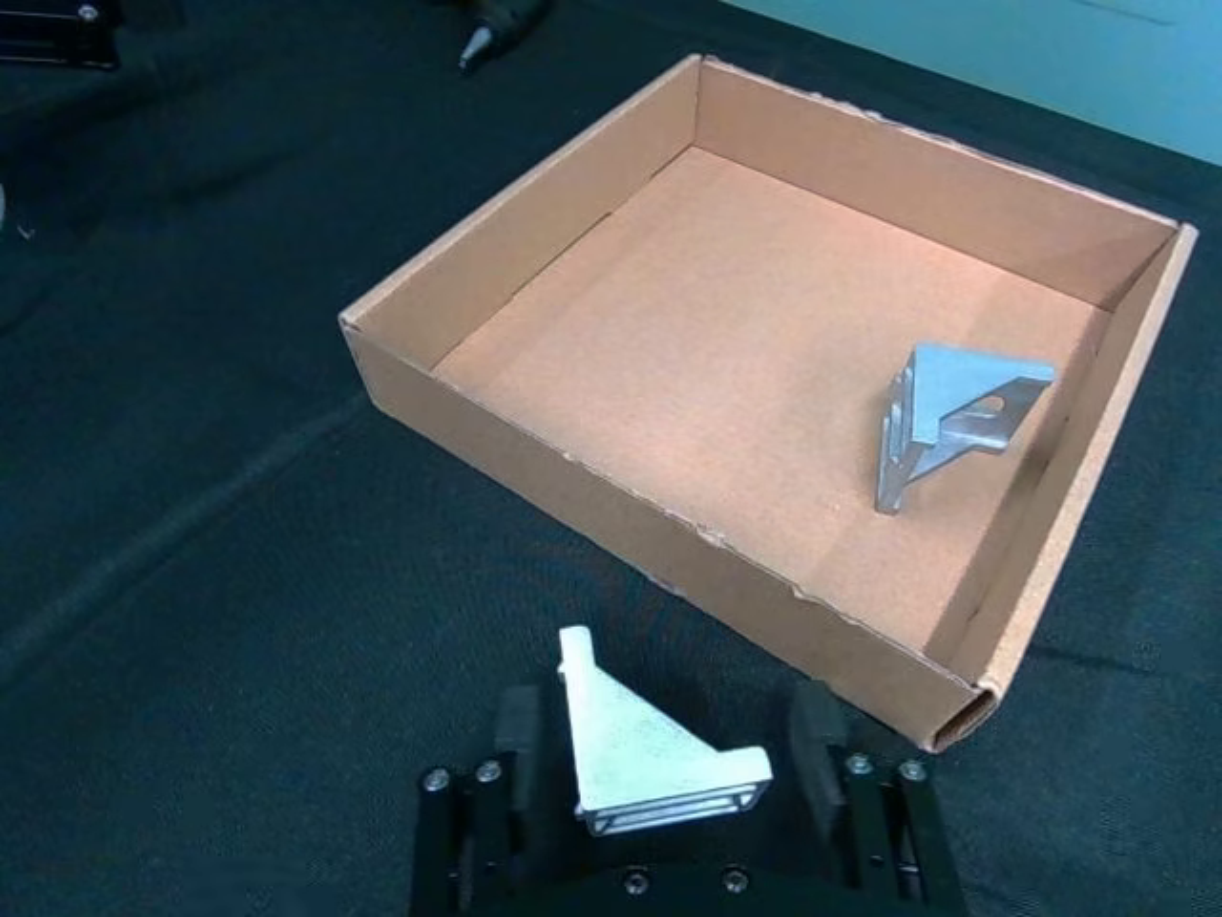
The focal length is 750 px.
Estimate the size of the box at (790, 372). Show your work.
Actual size ≈ 20.0 cm
Opposite edges: (454, 228), (1088, 500)
Apparent size = √((1088 - 454)² + (500 - 228)²) = 690 px
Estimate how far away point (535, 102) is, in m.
0.372
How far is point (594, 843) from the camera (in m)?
0.178
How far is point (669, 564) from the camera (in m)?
0.202
